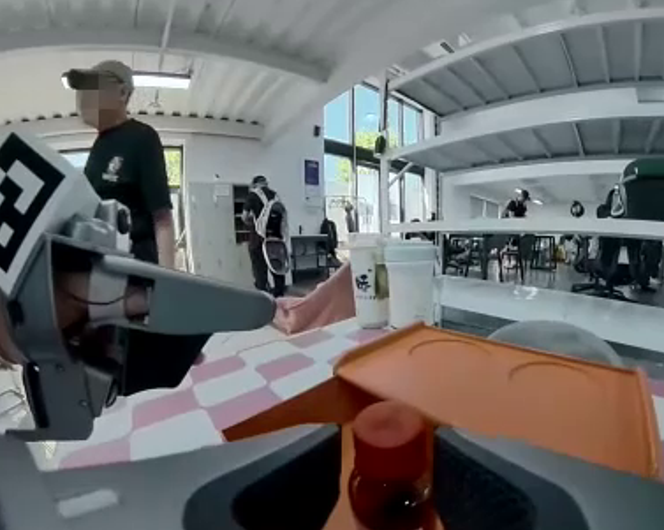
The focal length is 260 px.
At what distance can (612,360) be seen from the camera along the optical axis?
238 mm

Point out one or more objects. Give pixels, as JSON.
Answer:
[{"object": "bottle", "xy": [393, 486]}]

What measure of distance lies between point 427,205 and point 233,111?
16.064 feet

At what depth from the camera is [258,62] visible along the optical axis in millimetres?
2208

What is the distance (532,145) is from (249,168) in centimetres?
395.2

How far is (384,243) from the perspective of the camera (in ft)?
1.566

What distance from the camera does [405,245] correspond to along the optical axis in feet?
1.386

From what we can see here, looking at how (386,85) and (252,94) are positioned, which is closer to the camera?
(386,85)

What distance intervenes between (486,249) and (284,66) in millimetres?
2869

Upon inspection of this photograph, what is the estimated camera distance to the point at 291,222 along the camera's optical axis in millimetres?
4622

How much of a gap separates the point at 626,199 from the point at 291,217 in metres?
4.416

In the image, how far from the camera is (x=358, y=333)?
1.627ft

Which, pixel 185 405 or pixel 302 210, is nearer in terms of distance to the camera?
pixel 185 405

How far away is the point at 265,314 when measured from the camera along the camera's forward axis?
7.03 inches

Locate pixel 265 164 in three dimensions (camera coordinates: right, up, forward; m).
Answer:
(-1.104, 1.618, 4.278)

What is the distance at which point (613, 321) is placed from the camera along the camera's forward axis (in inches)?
26.76

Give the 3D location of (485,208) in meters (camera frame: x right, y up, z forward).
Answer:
(4.944, 1.981, 7.756)

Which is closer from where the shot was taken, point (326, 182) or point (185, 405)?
point (185, 405)
